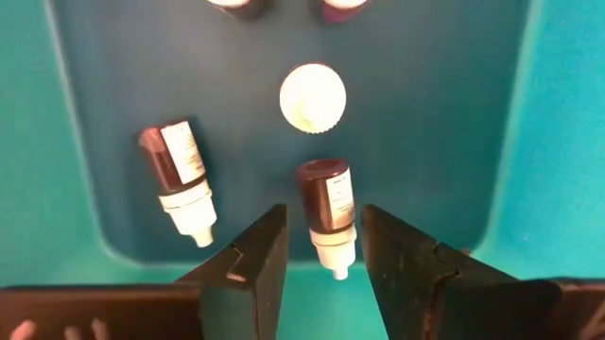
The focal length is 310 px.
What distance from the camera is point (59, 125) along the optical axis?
112mm

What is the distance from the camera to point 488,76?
4.41 inches

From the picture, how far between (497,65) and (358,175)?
6.4 centimetres

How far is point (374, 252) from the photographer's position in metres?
0.091

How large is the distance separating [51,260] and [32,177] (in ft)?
0.103

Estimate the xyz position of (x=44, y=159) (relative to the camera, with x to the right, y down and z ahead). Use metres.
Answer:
(-0.091, -0.004, 0.108)

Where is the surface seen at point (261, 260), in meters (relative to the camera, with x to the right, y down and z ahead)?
(-0.008, 0.020, 0.067)

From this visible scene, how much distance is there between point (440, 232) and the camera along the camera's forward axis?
0.133 m

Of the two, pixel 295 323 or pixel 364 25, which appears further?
pixel 295 323

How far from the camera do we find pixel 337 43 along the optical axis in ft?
0.356

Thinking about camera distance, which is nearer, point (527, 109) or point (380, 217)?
point (380, 217)

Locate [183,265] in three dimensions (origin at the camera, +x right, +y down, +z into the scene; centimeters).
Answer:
(-5.1, 4.3, 13.6)

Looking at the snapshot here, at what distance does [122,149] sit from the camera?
0.120 metres

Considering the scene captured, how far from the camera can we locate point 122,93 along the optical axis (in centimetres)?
11.3

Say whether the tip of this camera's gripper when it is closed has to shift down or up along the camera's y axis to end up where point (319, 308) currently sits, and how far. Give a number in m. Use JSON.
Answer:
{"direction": "down", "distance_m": 0.041}

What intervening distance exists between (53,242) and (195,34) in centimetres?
9.2

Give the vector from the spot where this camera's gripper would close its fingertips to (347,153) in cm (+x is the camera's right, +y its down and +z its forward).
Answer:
(0.8, -2.5, 1.2)

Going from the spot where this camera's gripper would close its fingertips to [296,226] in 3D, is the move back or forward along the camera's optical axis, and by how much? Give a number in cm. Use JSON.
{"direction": "forward", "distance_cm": 2.2}

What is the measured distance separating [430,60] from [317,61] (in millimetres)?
41

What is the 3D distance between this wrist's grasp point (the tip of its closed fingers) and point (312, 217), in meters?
0.006

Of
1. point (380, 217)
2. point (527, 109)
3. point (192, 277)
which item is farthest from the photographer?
point (527, 109)

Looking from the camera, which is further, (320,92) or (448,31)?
(448,31)

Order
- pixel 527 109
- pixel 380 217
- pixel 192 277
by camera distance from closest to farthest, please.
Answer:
1. pixel 192 277
2. pixel 380 217
3. pixel 527 109

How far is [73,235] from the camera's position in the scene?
0.391ft

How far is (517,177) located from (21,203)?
0.180m

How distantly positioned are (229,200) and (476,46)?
10.9 cm

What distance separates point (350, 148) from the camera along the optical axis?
120 millimetres
